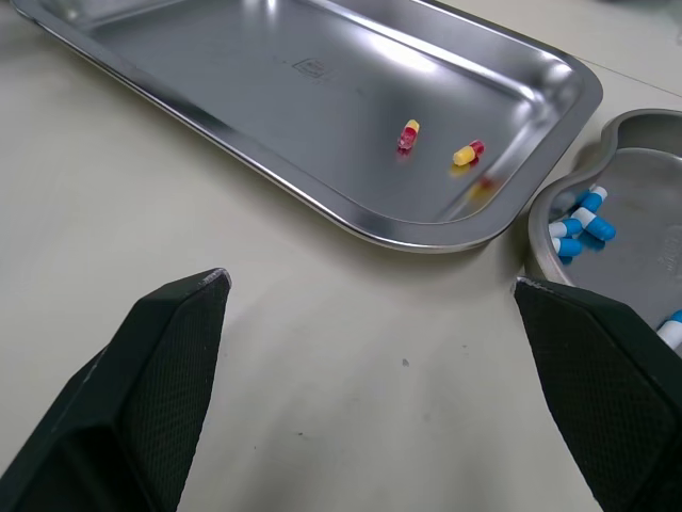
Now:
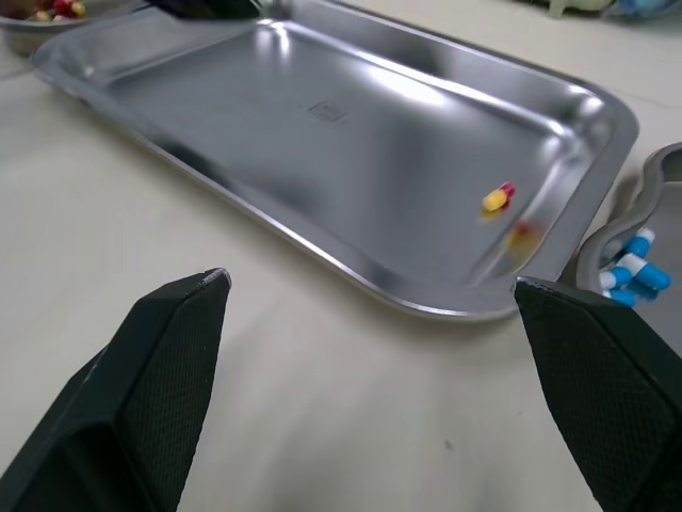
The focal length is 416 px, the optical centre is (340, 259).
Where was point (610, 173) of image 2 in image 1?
[570, 133]
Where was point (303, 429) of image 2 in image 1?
[279, 343]
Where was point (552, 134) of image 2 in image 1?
[524, 99]
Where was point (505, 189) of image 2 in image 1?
[474, 146]
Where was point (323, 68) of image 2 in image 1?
[309, 26]
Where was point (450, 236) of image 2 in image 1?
[421, 186]
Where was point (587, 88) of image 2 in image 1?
[558, 55]
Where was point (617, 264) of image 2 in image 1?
[571, 216]
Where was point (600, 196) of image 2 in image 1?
[558, 153]
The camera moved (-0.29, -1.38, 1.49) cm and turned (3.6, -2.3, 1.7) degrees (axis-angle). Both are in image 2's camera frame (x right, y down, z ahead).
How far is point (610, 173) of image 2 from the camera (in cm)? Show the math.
In image 1: (570, 133)
Lens distortion: small
Without the rotation = (570, 133) rotated by (-3.6, 2.3, -1.7) degrees = (584, 151)
Disparity in x = 584 - 610 = -26 px
Pixels from centre = 584 - 340 = 244 px
Depth = (focal length × move right - pixels from centre × move ahead) / disparity = (416 × (-0.29) - 244 × 1.49) / (-26) = (-120.64 - 363.56) / (-26) = -484.2 / (-26) = 18.6 cm
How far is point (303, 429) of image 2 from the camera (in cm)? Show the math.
In image 1: (279, 343)
Lens distortion: small
Without the rotation = (279, 343) rotated by (-3.6, 2.3, -1.7) degrees = (298, 372)
Disparity in y = 372 - 429 = -57 px
Pixels from centre = 372 - 259 = 113 px
Depth = (focal length × move down - pixels from centre × move ahead) / disparity = (416 × (-1.38) - 113 × 1.49) / (-57) = (-574.08 - 168.37) / (-57) = -742.45 / (-57) = 13.0 cm
